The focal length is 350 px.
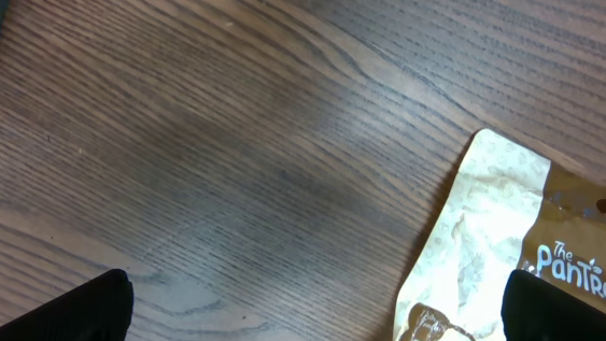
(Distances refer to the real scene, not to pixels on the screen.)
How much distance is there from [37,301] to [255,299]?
0.128 meters

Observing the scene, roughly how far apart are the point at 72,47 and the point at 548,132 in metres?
0.252

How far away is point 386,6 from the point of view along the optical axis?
17.1cm

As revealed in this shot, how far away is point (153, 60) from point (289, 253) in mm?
125

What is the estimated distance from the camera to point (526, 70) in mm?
177

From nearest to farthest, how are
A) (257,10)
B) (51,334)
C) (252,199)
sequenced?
1. (51,334)
2. (257,10)
3. (252,199)

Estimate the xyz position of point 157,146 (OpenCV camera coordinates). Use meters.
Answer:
(-0.077, -0.013, 0.187)

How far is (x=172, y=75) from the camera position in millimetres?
180

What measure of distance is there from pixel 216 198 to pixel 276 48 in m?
0.085

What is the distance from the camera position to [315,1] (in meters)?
0.171

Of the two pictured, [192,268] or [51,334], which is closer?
[51,334]

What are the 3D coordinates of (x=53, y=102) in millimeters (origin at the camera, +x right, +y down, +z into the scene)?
(-130, -35, 183)

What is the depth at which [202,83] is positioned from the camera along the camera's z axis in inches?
7.10

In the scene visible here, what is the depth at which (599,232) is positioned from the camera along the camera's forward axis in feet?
0.587

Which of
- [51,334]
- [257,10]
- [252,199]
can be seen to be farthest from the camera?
[252,199]

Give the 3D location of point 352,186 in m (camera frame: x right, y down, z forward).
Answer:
(0.027, 0.009, 0.191)

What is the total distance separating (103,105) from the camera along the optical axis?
7.21 inches

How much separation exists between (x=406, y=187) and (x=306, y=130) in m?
0.063

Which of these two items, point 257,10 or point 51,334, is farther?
point 257,10

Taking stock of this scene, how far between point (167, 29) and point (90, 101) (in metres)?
0.055

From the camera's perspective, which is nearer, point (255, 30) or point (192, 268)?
point (255, 30)

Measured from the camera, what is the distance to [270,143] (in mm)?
186

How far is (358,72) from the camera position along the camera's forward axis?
7.01 inches
